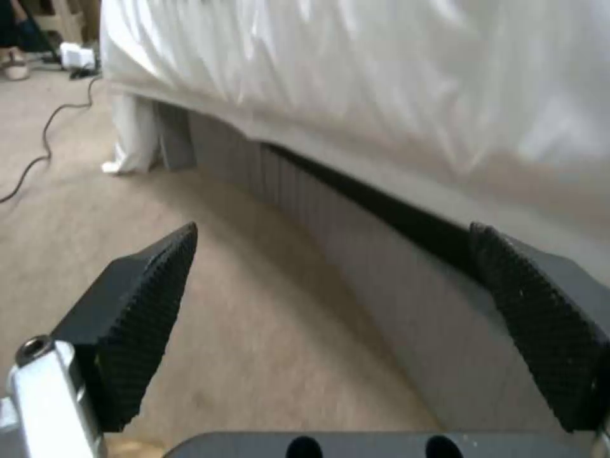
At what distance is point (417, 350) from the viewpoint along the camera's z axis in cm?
49.5

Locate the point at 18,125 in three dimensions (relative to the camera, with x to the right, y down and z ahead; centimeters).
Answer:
(-110.6, -29.8, 116.8)

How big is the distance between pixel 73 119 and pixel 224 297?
1.100 m

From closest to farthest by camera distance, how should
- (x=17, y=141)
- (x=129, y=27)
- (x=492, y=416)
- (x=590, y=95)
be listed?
(x=590, y=95)
(x=492, y=416)
(x=129, y=27)
(x=17, y=141)

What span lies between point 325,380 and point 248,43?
422 millimetres

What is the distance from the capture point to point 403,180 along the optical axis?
0.344 meters

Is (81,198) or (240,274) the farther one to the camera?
(81,198)

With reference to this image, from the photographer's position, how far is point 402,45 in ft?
1.002

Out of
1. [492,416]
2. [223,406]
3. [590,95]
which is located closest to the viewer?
[590,95]

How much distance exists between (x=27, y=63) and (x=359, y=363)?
2.160 metres

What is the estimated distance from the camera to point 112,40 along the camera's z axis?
2.519 feet

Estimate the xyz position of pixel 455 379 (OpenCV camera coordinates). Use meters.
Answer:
(0.212, 0.161, 0.438)

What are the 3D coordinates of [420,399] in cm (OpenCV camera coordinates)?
(18.4, 20.7, 49.7)

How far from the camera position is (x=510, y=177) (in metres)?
0.257

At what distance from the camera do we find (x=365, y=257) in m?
0.565

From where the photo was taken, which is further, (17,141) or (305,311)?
(17,141)

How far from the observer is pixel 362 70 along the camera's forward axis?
34.3 cm

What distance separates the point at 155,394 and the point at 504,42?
1.771 ft

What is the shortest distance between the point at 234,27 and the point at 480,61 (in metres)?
0.384

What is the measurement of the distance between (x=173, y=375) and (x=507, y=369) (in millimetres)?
472

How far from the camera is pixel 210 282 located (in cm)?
63.7

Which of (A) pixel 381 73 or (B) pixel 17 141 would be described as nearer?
(A) pixel 381 73

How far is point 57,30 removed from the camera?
2.040 metres
